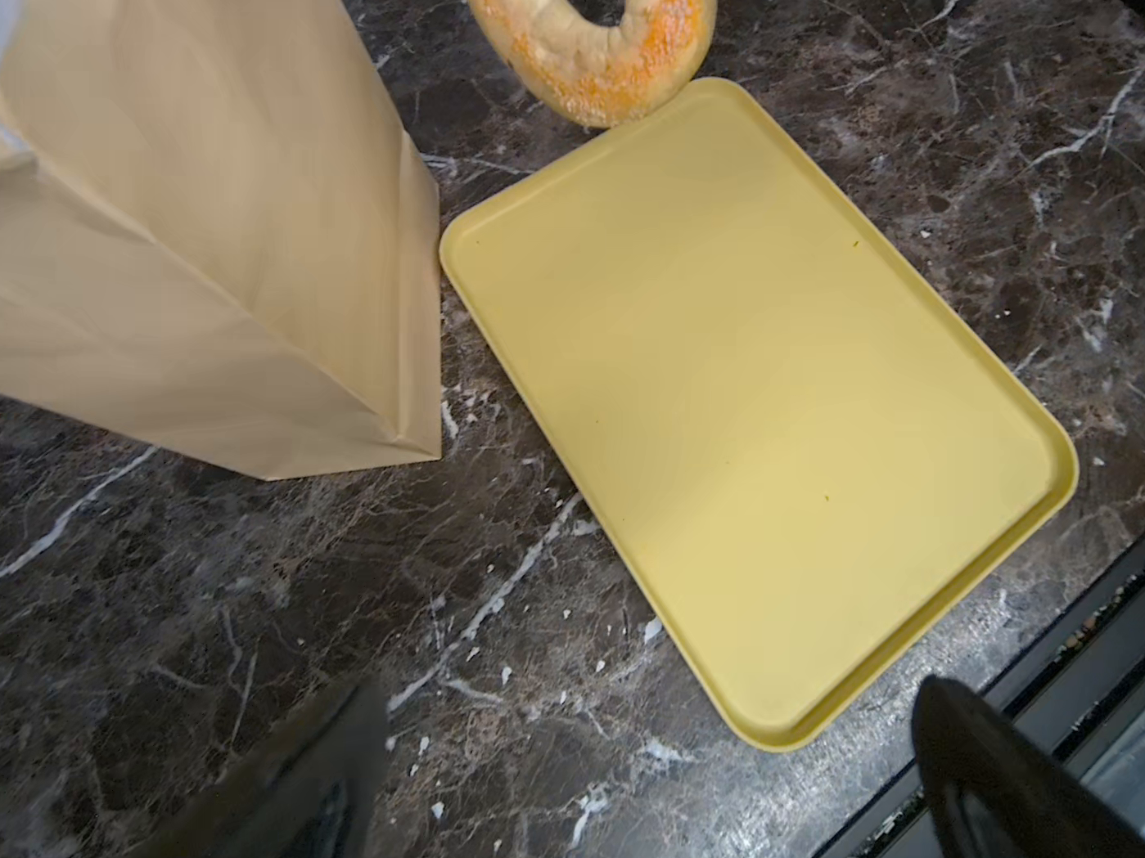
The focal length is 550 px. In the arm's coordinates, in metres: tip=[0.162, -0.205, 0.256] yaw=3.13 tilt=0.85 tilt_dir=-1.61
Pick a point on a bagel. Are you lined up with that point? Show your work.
Bagel: at (601, 72)
Going straight down, the gripper lands at: (640, 652)
Error right in the image ≈ -0.014 m
Error up in the image ≈ 0.174 m
Image right, in the arm's axes = (cos(yaw), sin(yaw)) = (cos(3.13), sin(3.13)) = (-1.000, 0.012)
Image up, in the arm's axes = (-sin(yaw), cos(yaw)) = (-0.012, -1.000)
Move = error right × image right + error up × image up = -0.014 × (-1.000, 0.012) + 0.174 × (-0.012, -1.000) = (0.012, -0.174) m
Goal = tip + move = (0.162, -0.205) + (0.012, -0.174) = (0.174, -0.379) m
Length of the move = √(0.012² + (-0.174)²) = 0.174 m
Lined up (within 0.02 m)? 0.174 ≥ 0.02, so no
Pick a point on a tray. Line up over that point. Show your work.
Tray: at (814, 460)
Going straight down, the gripper lands at: (640, 652)
Error right in the image ≈ 0.113 m
Error up in the image ≈ 0.106 m
Image right, in the arm's axes = (cos(yaw), sin(yaw)) = (cos(3.13), sin(3.13)) = (-1.000, 0.012)
Image up, in the arm's axes = (-sin(yaw), cos(yaw)) = (-0.012, -1.000)
Move = error right × image right + error up × image up = 0.113 × (-1.000, 0.012) + 0.106 × (-0.012, -1.000) = (-0.114, -0.105) m
Goal = tip + move = (0.162, -0.205) + (-0.114, -0.105) = (0.048, -0.310) m
Length of the move = √((-0.114)² + (-0.105)²) = 0.155 m
Already lined up (within 0.02 m)? 0.155 ≥ 0.02, so no
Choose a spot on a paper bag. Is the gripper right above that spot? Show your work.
Paper bag: at (154, 232)
Going straight down, the gripper lands at: (640, 652)
Error right in the image ≈ -0.136 m
Error up in the image ≈ 0.108 m
Image right, in the arm's axes = (cos(yaw), sin(yaw)) = (cos(3.13), sin(3.13)) = (-1.000, 0.012)
Image up, in the arm's axes = (-sin(yaw), cos(yaw)) = (-0.012, -1.000)
Move = error right × image right + error up × image up = -0.136 × (-1.000, 0.012) + 0.108 × (-0.012, -1.000) = (0.135, -0.110) m
Goal = tip + move = (0.162, -0.205) + (0.135, -0.110) = (0.297, -0.315) m
Length of the move = √(0.135² + (-0.110)²) = 0.174 m
Lined up (within 0.02 m)? 0.174 ≥ 0.02, so no
